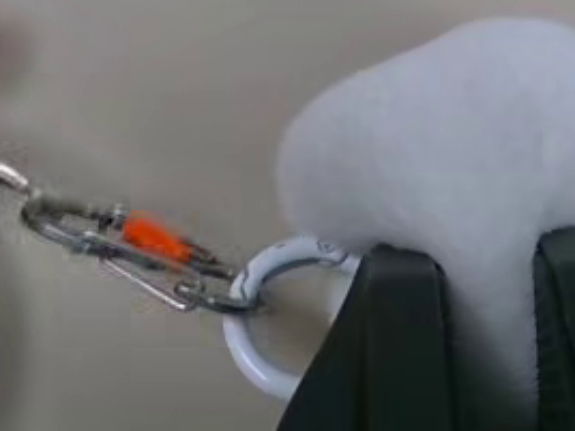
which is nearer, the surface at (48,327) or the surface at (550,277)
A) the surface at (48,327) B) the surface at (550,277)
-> B) the surface at (550,277)
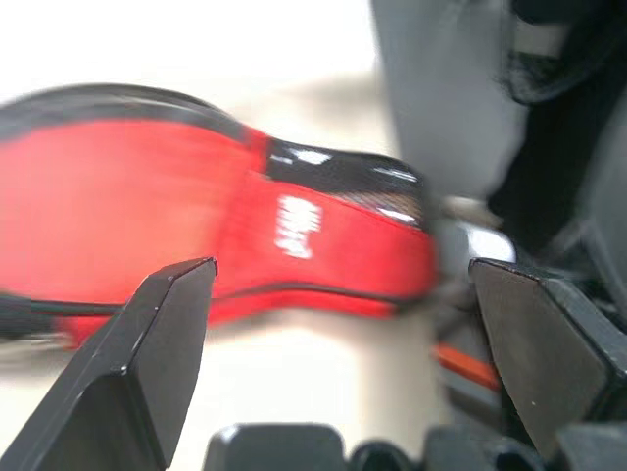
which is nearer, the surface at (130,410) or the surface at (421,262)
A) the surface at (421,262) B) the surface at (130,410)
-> B) the surface at (130,410)
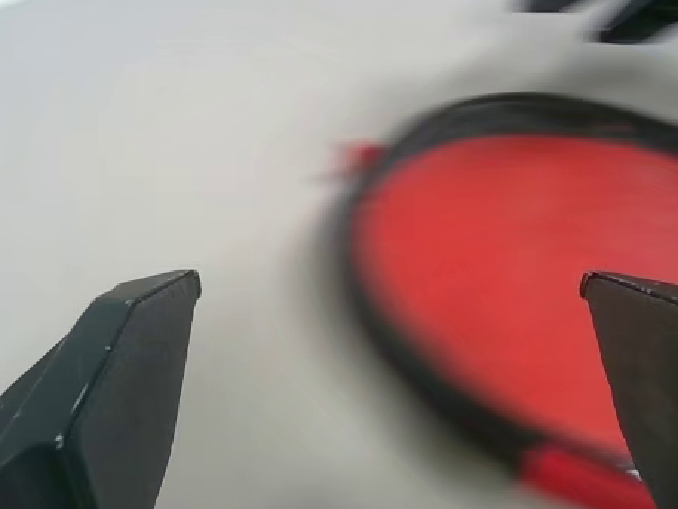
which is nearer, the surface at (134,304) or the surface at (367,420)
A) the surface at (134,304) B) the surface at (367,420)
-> A) the surface at (134,304)
